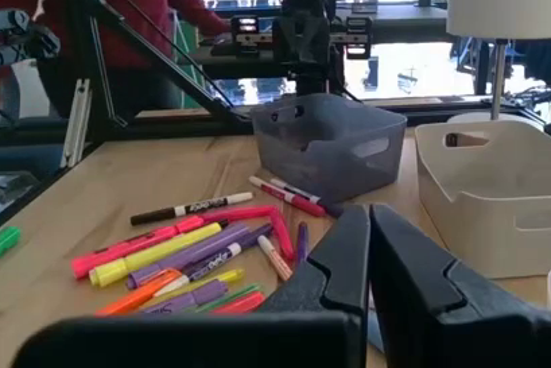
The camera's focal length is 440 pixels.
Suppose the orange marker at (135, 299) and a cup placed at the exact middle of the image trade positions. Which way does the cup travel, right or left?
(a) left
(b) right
a
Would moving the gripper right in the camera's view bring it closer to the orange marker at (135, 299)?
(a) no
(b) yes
a
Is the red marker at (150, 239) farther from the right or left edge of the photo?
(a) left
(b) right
b
